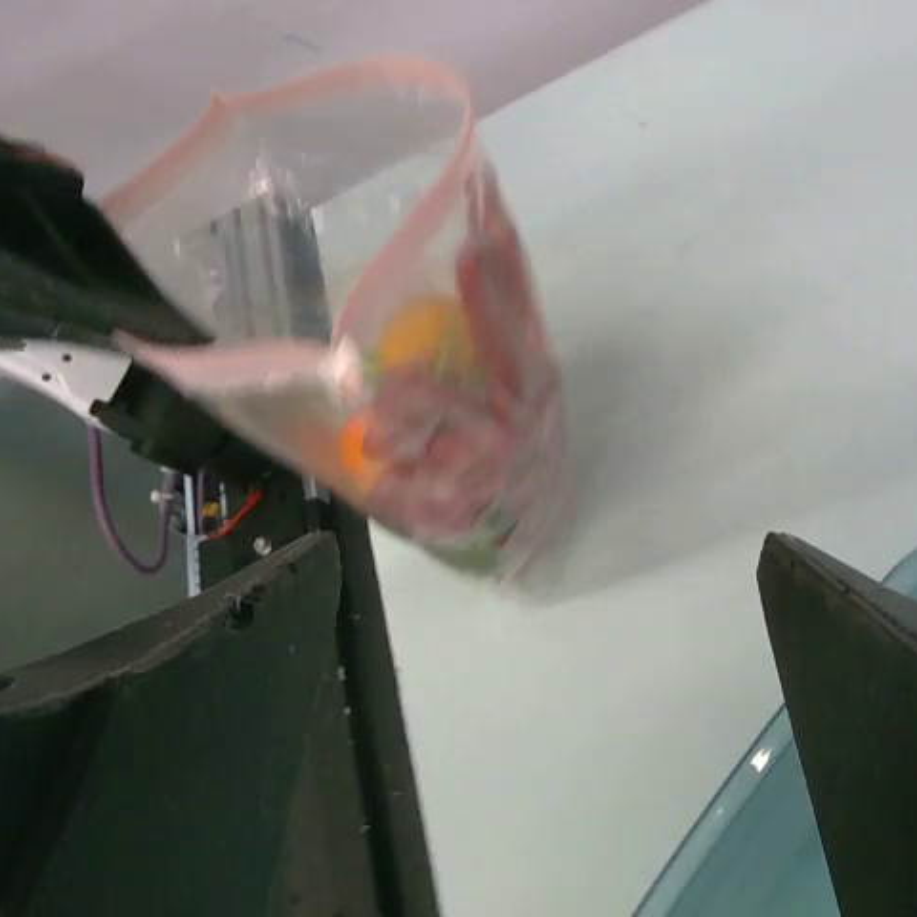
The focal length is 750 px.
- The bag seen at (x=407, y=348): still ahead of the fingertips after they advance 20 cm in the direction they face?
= No.
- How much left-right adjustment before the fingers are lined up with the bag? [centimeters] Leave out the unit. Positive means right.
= -5.4
